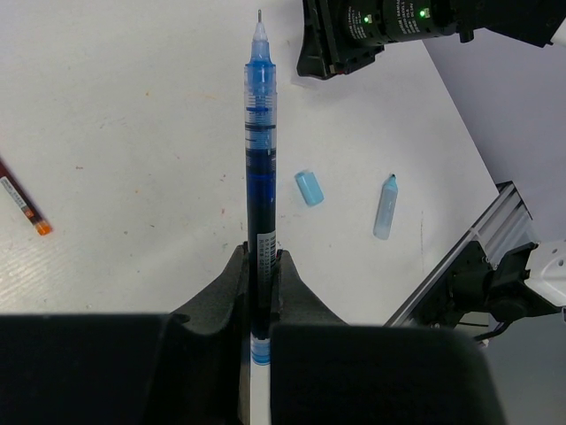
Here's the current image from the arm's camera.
Determine whether the spot at x=511, y=320 is located at a distance greater than 310 mm from the camera. Return JSON.
Answer:
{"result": true}
Pick the farther one: the spot at x=279, y=283 or the spot at x=338, y=28. Return JSON.
Answer:
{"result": "spot at x=338, y=28"}
distance the spot at x=298, y=156 and the spot at x=338, y=28
Give it in millimeters. Return JSON.
Answer:
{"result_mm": 158}
Find the real distance, not the image one, between the spot at x=511, y=320 and the spot at x=279, y=283. Give it in millimeters. Return JSON.
Answer:
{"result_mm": 479}
